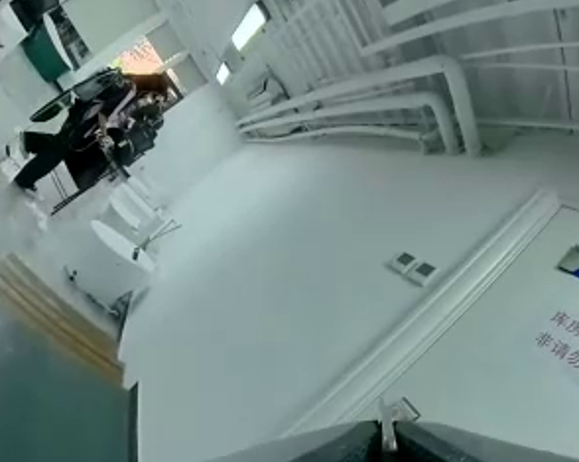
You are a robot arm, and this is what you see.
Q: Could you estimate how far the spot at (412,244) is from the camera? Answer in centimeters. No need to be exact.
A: 108
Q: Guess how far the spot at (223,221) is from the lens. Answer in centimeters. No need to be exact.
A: 287
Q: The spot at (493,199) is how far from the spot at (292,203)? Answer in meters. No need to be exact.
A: 1.42
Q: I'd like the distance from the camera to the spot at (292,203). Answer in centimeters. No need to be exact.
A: 219
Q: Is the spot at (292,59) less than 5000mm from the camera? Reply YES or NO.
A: YES
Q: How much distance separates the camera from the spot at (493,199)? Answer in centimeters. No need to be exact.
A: 100
